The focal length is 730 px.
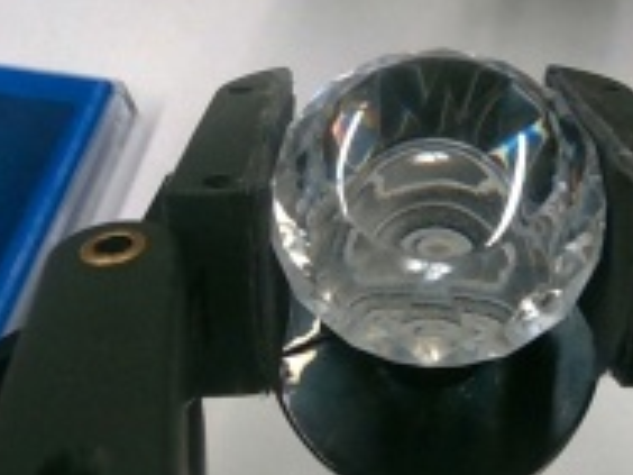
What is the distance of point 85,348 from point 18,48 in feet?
0.646

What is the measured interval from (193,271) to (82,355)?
19mm

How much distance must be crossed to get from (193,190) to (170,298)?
0.044 ft

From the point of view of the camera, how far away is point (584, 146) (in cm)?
9.1

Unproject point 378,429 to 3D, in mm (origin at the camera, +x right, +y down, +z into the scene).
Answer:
(9, 27, 104)

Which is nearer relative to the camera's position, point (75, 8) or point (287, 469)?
point (287, 469)

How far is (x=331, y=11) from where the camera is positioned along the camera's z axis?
226mm

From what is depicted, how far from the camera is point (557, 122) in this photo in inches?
3.72

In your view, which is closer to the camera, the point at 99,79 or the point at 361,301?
the point at 361,301

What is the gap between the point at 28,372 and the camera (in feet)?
0.209

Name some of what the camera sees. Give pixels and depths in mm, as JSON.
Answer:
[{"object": "black disc", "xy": [439, 422], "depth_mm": 104}, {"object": "crystal lens", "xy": [436, 210], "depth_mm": 97}]

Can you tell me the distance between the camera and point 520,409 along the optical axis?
0.338ft

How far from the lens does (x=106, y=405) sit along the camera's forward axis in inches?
2.36

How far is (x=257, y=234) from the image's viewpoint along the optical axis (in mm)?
82

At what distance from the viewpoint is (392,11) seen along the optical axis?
0.733 ft

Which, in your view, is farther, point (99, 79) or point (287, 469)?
point (99, 79)

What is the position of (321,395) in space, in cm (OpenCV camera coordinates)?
(0.1, 2.2, 10.5)
